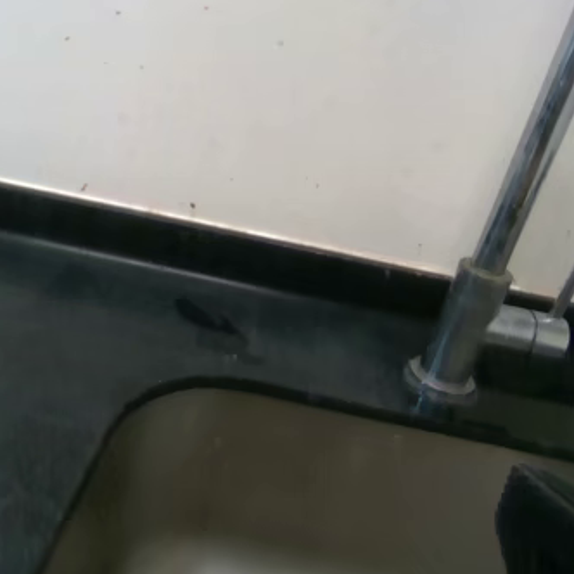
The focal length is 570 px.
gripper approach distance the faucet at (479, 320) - 26.6 centimeters
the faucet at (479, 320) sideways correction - right 17.1 centimeters
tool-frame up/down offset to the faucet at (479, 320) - down 13.1 centimeters
